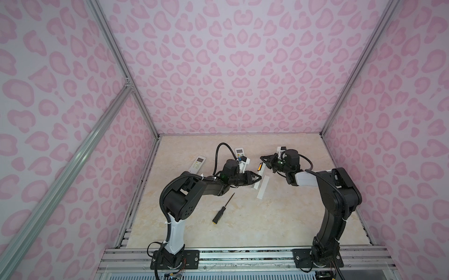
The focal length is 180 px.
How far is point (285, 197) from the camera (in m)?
0.936
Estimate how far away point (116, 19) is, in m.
0.746
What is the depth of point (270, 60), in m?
0.899
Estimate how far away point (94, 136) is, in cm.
67.6
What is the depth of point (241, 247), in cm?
78.4
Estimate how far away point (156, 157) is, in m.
1.125
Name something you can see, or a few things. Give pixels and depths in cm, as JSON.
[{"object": "black handled screwdriver", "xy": [219, 215], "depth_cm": 85.4}, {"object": "aluminium diagonal frame bar", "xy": [110, 111], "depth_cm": 77.5}, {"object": "aluminium front rail", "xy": [113, 260], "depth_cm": 75.8}]
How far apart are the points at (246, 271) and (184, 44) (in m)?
1.052
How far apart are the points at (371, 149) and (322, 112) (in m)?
0.380
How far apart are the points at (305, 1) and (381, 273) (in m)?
1.171
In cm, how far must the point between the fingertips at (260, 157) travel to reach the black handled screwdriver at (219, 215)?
37.9
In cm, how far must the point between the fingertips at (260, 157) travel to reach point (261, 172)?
10.5
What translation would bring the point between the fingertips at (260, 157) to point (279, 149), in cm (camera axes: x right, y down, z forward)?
9.5, -4.3, -3.3
